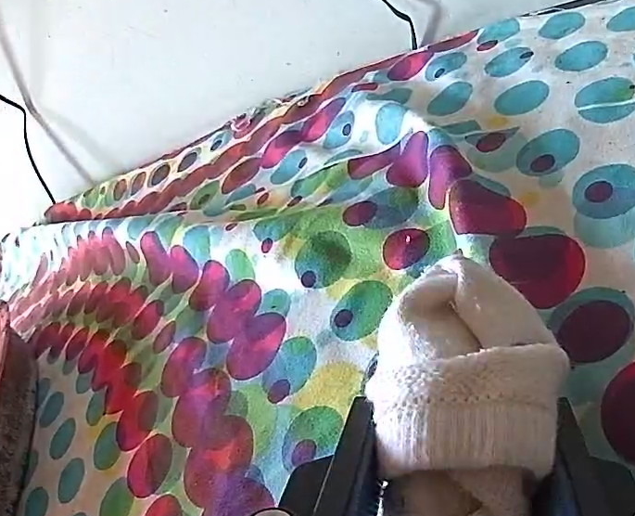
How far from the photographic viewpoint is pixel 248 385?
206 millimetres

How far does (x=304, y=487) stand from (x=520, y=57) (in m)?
0.22

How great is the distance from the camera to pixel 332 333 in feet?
0.64

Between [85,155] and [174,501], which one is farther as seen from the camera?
[85,155]

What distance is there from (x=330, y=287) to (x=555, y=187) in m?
0.09

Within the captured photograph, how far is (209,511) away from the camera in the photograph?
6.93 inches

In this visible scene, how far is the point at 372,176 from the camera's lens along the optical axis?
0.24 metres

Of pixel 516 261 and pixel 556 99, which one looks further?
pixel 556 99

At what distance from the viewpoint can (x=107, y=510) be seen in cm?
21.1

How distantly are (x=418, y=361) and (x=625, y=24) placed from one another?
20.5 centimetres

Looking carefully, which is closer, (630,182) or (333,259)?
(630,182)

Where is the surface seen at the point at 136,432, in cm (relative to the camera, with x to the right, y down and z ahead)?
(-8.2, 7.4, 23.2)

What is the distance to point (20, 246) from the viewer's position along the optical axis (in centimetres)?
54.0

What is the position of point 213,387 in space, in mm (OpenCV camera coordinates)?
(-42, 50, 219)

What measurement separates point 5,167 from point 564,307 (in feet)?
2.05

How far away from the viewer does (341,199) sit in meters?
0.24

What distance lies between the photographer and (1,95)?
0.49 m
